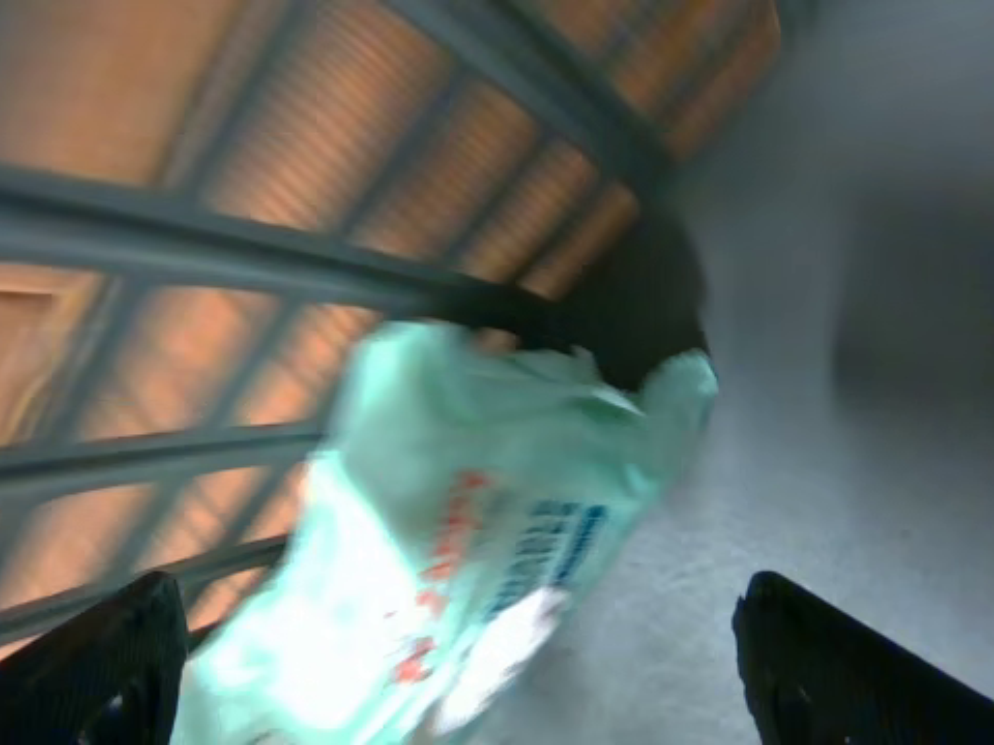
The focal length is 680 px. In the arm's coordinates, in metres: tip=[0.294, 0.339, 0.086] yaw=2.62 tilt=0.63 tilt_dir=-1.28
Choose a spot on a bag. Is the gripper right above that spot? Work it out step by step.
Bag: at (493, 464)
Where the gripper would land: (492, 579)
Offset right in the picture ≈ 0.001 m
Offset up in the picture ≈ 0.019 m
Picture right, in the arm's axes = (cos(yaw), sin(yaw)) = (cos(2.62), sin(2.62)) = (-0.867, 0.498)
Picture up, in the arm's axes = (-sin(yaw), cos(yaw)) = (-0.498, -0.867)
Move = offset right × picture right + offset up × picture up = 0.001 × (-0.867, 0.498) + 0.019 × (-0.498, -0.867) = (-0.010, -0.016) m
New position = tip + move = (0.294, 0.339) + (-0.010, -0.016) = (0.284, 0.323) m
Distance to move = √((-0.010)² + (-0.016)²) = 0.019 m
Lined up (within 0.02 m)? 0.019 < 0.02, so yes
